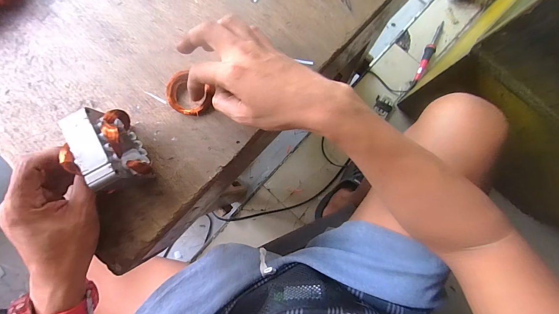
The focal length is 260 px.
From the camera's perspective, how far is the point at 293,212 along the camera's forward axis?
0.792m

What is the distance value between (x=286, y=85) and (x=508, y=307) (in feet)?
0.872

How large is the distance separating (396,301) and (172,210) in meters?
0.323

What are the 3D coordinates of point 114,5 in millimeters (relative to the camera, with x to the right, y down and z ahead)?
(-206, -190, 325)

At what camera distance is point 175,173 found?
305 millimetres

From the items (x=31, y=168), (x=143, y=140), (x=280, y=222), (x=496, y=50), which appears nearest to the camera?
(x=31, y=168)

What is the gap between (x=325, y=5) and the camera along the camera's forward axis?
319 mm

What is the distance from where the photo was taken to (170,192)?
302 millimetres

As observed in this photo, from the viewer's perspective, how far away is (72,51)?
32.0 cm

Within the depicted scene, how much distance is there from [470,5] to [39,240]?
1183 millimetres

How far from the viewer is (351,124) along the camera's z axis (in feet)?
0.776

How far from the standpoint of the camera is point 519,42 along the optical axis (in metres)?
0.396

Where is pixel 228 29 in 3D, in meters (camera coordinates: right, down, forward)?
(-0.049, -0.123, 0.250)

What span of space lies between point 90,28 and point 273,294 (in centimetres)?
41.5

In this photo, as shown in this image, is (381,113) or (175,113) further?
(381,113)

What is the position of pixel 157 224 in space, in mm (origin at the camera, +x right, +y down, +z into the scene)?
(-141, 78, 300)

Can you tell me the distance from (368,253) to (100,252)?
352 mm

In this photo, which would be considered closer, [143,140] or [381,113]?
[143,140]

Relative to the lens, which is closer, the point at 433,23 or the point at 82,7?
the point at 82,7

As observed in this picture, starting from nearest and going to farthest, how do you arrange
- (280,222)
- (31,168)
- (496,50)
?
1. (31,168)
2. (496,50)
3. (280,222)

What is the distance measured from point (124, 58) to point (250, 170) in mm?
678

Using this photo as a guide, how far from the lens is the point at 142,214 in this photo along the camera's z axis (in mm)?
303

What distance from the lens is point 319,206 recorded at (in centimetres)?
76.6
